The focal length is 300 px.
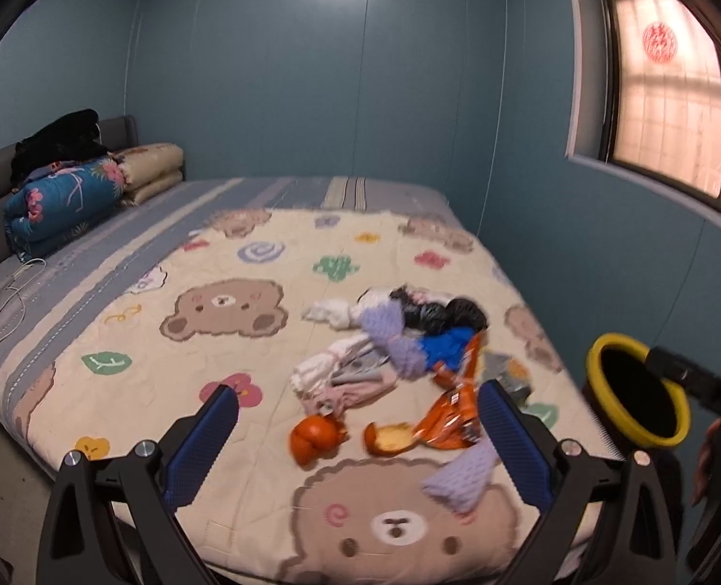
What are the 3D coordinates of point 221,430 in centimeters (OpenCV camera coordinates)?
(-5.1, 5.1, 9.2)

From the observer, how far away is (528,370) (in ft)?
1.25

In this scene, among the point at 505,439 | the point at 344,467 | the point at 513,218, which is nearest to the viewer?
the point at 505,439

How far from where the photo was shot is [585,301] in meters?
0.76

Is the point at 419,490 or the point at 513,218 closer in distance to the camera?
the point at 419,490

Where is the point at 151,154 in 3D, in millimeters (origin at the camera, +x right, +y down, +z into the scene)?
(-1253, -849, 1317)

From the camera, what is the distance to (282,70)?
1.40 m

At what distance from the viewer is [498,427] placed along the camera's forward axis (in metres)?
0.09

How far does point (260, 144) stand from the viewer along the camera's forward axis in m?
1.66

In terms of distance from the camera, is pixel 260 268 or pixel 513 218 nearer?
pixel 260 268

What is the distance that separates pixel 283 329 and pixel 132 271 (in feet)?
1.81

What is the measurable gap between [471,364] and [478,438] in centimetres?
8.9

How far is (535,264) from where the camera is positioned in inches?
43.68

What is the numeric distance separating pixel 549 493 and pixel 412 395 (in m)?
0.31

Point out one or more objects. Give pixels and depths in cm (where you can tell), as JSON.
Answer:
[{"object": "bear-print quilt", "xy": [222, 361], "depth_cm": 38.2}, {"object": "orange snack wrapper", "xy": [453, 409], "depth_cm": 30.0}, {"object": "window", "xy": [665, 96]}, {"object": "white cable", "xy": [8, 306]}]

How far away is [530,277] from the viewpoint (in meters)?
1.15

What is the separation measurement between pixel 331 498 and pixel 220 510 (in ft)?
0.36

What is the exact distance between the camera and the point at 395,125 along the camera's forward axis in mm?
1558
